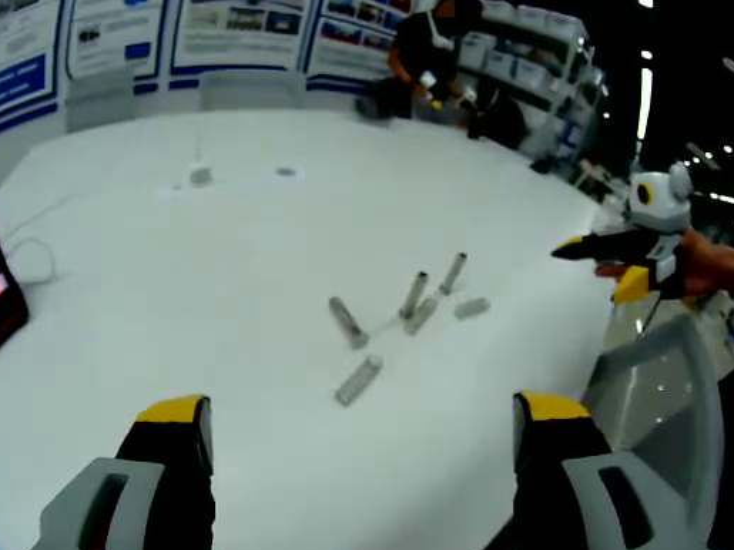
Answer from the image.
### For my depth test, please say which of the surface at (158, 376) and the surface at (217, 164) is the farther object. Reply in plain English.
In terms of distance to the camera, between the surface at (158, 376) and the surface at (217, 164) the larger belongs to the surface at (217, 164).

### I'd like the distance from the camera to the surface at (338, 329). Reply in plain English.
The distance from the camera to the surface at (338, 329) is 29.2 cm.

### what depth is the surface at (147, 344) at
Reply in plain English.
From where the picture was taken, the surface at (147, 344) is about 21.5 cm away.

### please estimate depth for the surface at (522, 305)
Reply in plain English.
By my estimate, the surface at (522, 305) is 39.6 cm from the camera.

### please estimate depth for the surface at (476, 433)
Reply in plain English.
By my estimate, the surface at (476, 433) is 23.3 cm from the camera.

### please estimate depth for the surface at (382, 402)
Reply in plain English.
The surface at (382, 402) has a depth from the camera of 24.2 cm.

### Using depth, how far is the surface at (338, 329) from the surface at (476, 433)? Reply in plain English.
The Euclidean distance from the surface at (338, 329) to the surface at (476, 433) measures 16.6 cm.

